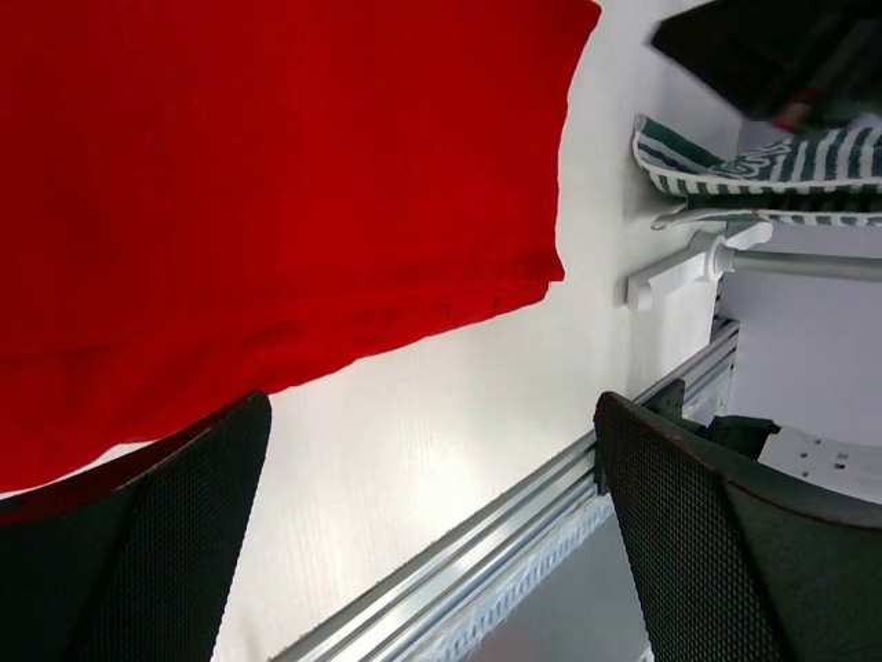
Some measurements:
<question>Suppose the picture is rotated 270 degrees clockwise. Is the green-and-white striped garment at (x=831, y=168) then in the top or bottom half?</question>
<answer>top</answer>
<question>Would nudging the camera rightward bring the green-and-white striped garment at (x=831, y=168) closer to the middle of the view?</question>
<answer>yes</answer>
